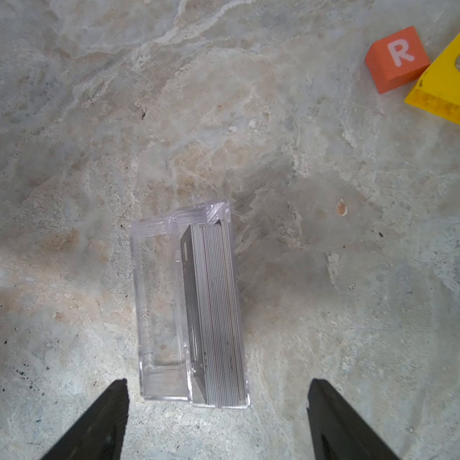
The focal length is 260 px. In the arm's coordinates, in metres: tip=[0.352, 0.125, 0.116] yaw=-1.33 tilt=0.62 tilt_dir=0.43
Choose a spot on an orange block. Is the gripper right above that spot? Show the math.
Orange block: at (397, 61)
Spot straight below the gripper: (229, 363)
Offset right in the image ~ 0.116 m
Offset up in the image ~ 0.186 m
Image right, in the arm's axes = (cos(yaw), sin(yaw)) = (cos(-1.33), sin(-1.33)) = (0.238, -0.971)
Image up, in the arm's axes = (-sin(yaw), cos(yaw)) = (0.971, 0.238)
Move = offset right * image right + offset up * image up = 0.116 * (0.238, -0.971) + 0.186 * (0.971, 0.238) = (0.208, -0.068) m
Target = tip + move = (0.352, 0.125) + (0.208, -0.068) = (0.560, 0.057) m
Length of the move = sqrt(0.208**2 + (-0.068)**2) = 0.219 m
Lined up (within 0.02 m)? 0.219 >= 0.02, so no
